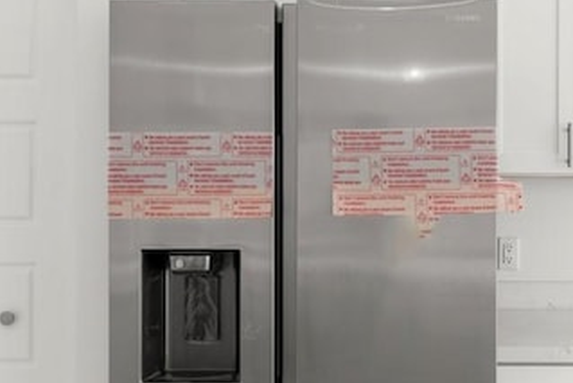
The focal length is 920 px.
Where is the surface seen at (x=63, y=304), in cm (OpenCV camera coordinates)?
(-62, 32, 265)

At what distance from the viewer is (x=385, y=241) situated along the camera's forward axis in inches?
86.2

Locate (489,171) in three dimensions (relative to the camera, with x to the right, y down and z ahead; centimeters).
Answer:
(49, -5, 217)

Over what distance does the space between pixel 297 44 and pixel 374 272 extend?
0.58 metres

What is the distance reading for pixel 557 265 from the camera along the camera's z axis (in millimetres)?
2973

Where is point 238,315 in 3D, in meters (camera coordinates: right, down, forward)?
(-0.12, 0.30, 2.25)

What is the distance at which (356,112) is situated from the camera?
2.20m

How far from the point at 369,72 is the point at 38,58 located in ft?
3.45

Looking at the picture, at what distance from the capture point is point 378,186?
2188mm

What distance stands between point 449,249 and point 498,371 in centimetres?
44

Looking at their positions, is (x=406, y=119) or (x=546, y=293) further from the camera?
(x=546, y=293)

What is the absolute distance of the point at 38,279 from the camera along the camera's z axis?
2.73 m

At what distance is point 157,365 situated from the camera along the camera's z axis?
2.32m

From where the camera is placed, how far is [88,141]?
2.54 metres

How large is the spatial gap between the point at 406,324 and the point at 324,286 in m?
0.22

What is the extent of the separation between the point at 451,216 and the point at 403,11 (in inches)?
20.0

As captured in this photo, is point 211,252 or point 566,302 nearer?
point 211,252

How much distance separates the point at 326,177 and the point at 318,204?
0.07 meters

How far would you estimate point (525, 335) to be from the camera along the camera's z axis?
254cm

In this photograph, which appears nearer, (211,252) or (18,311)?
(211,252)

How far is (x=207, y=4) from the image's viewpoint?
224 cm
